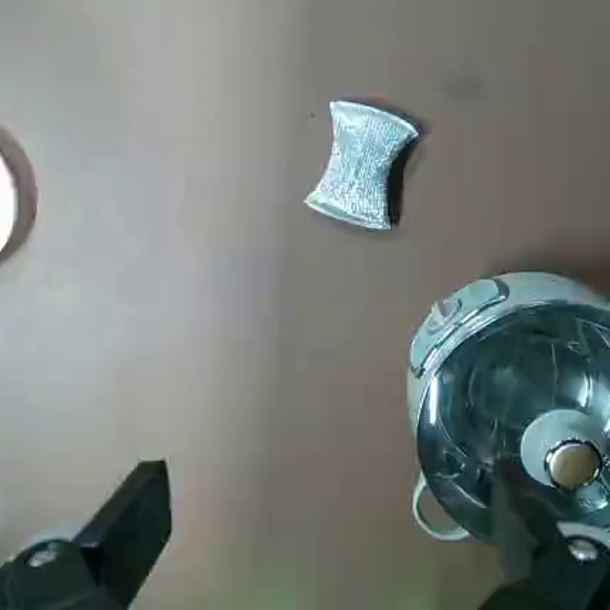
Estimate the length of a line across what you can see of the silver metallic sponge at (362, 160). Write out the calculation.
Actual size ≈ 12.0 cm
Edges: (344, 222), (377, 109)
Size in the image = √((377 − 344)² + (222 − 109)²) = 118 px
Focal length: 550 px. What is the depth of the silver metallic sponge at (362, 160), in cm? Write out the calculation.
Depth = focal length × actual size / size in the image = 550 × 12.0 / 118 = 55.9 cm
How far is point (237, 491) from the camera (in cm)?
65.3
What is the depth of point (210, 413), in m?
0.637
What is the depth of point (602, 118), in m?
0.557
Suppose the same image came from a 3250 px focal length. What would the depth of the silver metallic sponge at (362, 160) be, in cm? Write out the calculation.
Depth = focal length × actual size / size in the image = 3250 × 12.0 / 118 = 330.5 cm
